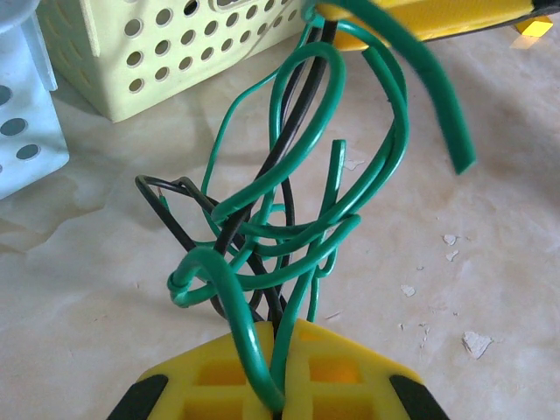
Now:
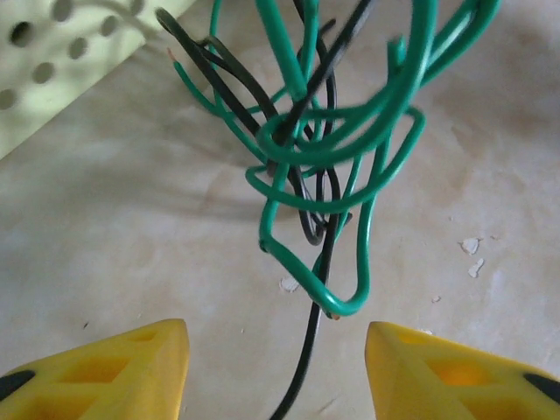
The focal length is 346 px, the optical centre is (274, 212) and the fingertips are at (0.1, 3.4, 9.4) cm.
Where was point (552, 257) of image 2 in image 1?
[511, 262]
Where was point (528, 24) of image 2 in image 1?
[512, 102]
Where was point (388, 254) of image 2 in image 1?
[389, 231]
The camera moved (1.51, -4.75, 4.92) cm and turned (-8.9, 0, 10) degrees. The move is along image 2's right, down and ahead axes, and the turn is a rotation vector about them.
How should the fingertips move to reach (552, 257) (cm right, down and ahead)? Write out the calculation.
In image 1: (511, 262)
Lens distortion: small
With the camera's turn undone = (511, 262) rotated by (8.9, 0, -10) degrees = (511, 166)
Shift in y = 166 − 257 = -91 px
Pixels from centre = 166 − 212 = -46 px
Depth = (focal length × move down − pixels from centre × move ahead) ÷ shift = (346 × (-4.75) − (-46) × 4.92) ÷ (-91) = (-1643.5 − (-226.32)) ÷ (-91) = -1417.18 ÷ (-91) = 15.6 cm
Right of the camera ≈ 12.8 cm
Down from the camera ≈ 2.0 cm
From the fingertips = (right, down, depth) − fingertips = (12.8, 2.0, 15.6) − (0.1, 3.4, 9.4) = (12.7, -1.4, 6.2) cm
Between the fingers? no
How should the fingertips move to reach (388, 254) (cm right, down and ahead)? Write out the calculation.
In image 1: (389, 231)
Lens distortion: small
With the camera's turn undone = (389, 231) rotated by (8.9, 0, -10) degrees = (387, 157)
Shift in y = 157 − 254 = -97 px
Pixels from centre = 157 − 212 = -55 px
Depth = (focal length × move down − pixels from centre × move ahead) ÷ shift = (346 × (-4.75) − (-55) × 4.92) ÷ (-97) = (-1643.5 − (-270.6)) ÷ (-97) = -1372.9 ÷ (-97) = 14.2 cm
Right of the camera = (x − centre x) × depth ÷ focal length = (388 − 274) × 14.2 ÷ 346 = 4.7 cm
Down from the camera = (y − centre y) × depth ÷ focal length = (254 − 212) × 14.2 ÷ 346 = 1.7 cm
From the fingertips = (right, down, depth) − fingertips = (4.7, 1.7, 14.2) − (0.1, 3.4, 9.4) = (4.6, -1.7, 4.8) cm
Between the fingers? no
